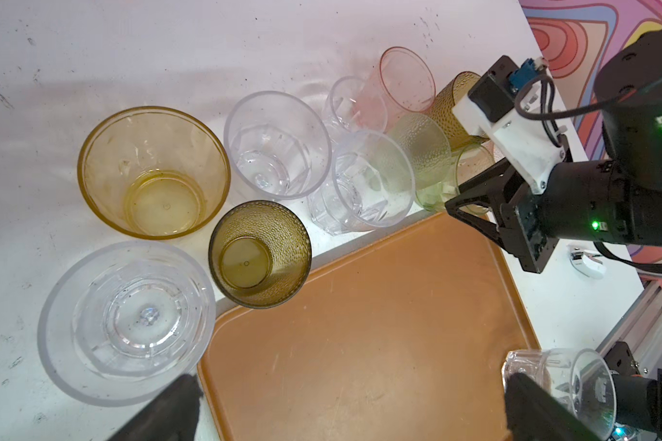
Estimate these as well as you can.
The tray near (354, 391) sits 251 mm from the gripper's fingertips.
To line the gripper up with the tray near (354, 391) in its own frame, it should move 5 mm right and 202 mm down.
